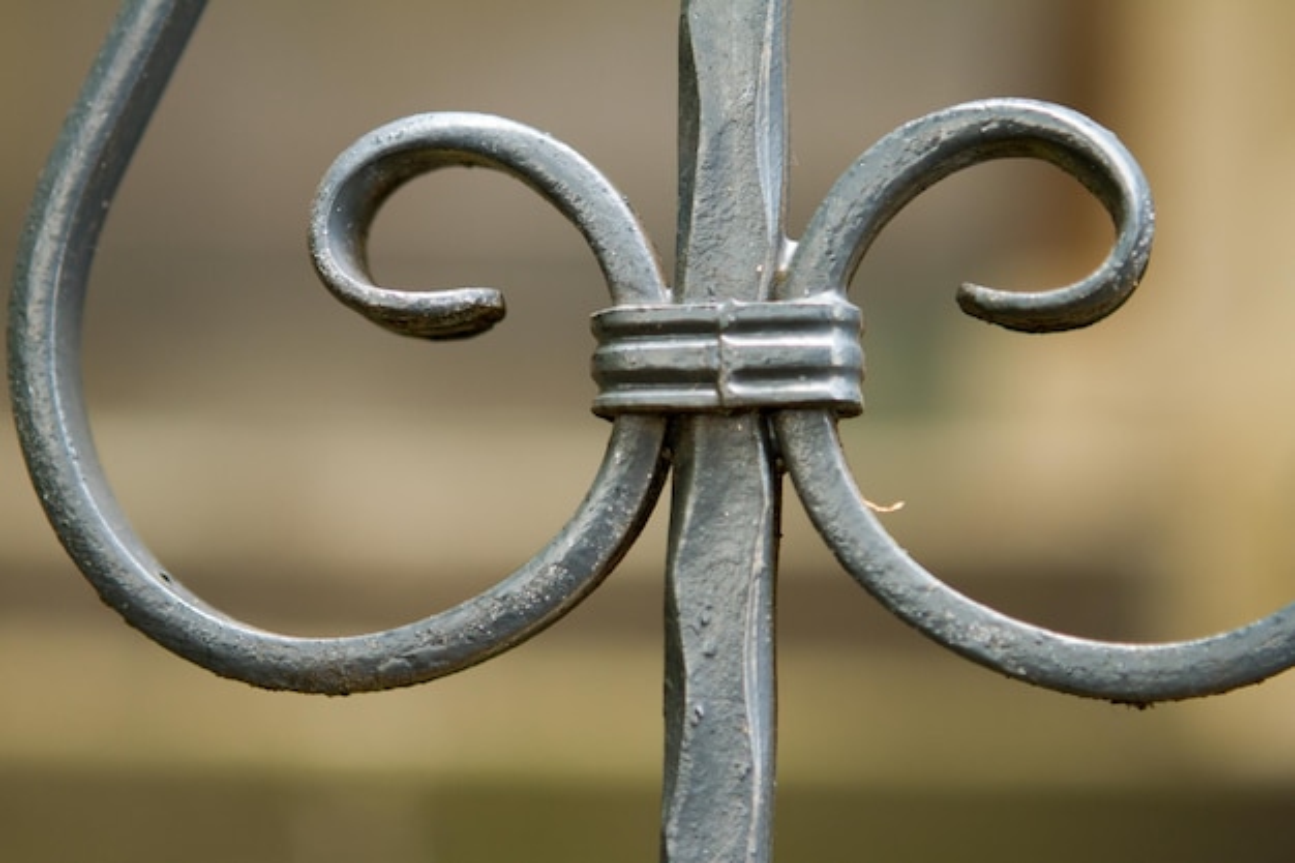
Question: Okay, and how long is the metal joint, in cm? Format: JSON
Answer: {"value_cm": 3.6}

Question: Estimate the camera's range to the metal joint. Give it in cm. Format: JSON
Answer: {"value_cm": 34.5}

